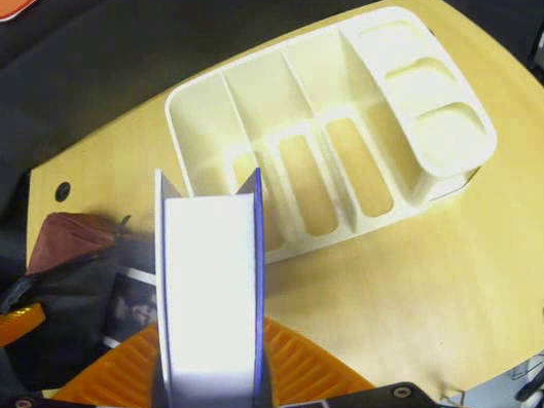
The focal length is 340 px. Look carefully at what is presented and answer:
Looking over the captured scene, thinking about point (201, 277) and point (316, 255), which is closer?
point (201, 277)

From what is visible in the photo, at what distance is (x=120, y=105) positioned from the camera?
1.959 feet

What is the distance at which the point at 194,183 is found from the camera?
38.3cm

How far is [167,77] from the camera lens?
0.56 metres

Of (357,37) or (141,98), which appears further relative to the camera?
(141,98)

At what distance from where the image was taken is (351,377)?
0.308 feet

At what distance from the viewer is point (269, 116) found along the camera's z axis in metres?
0.48

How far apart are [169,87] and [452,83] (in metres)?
0.52

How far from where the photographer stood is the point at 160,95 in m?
0.63

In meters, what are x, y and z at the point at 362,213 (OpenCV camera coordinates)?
(0.128, 0.016, 0.457)

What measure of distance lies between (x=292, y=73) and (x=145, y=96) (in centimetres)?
35.4

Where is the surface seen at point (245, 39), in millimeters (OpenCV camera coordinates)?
(-35, -341, 541)

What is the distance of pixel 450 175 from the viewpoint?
1.025 ft

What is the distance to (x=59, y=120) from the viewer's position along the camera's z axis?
54.6 centimetres

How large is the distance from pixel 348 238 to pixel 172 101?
1.020 feet

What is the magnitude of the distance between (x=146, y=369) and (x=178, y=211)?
0.07 meters

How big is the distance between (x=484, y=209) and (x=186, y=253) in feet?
1.47

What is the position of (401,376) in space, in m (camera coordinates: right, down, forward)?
(0.188, 0.259, 0.366)

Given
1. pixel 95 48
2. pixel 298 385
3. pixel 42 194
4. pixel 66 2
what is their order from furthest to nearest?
pixel 42 194, pixel 95 48, pixel 66 2, pixel 298 385

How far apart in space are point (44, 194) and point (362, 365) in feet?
2.48

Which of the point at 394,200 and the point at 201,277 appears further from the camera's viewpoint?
the point at 394,200

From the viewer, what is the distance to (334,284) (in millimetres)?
435

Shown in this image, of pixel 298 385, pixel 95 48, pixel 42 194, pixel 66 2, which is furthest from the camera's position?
pixel 42 194
